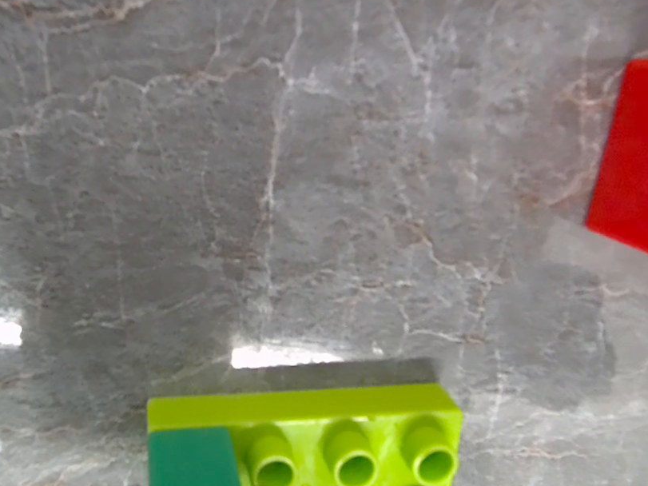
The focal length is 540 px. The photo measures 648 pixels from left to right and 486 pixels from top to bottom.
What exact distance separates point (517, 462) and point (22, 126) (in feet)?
0.401

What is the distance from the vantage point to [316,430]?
0.100 metres

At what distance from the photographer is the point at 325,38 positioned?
0.294ft

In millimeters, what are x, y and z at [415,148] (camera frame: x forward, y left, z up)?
(101, -15, 16)

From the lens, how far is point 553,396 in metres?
0.131

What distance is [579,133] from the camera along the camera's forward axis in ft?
0.364

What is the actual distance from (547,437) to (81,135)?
115mm

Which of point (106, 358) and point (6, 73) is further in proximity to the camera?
point (106, 358)

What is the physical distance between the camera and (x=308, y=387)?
0.111 meters

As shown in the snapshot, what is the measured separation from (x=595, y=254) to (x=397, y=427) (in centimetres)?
5.1

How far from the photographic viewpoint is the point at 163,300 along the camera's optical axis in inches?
3.73

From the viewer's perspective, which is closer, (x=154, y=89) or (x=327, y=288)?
(x=154, y=89)

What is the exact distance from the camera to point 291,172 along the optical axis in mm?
95

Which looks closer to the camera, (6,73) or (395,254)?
(6,73)

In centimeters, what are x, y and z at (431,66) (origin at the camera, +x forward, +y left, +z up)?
(9.7, -1.7, 2.8)

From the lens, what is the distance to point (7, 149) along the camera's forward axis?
3.04 inches

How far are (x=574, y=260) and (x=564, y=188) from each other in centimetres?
1.5

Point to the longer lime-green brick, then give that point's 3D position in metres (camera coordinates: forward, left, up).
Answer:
(347, 469), at (0.102, -0.003, -0.038)
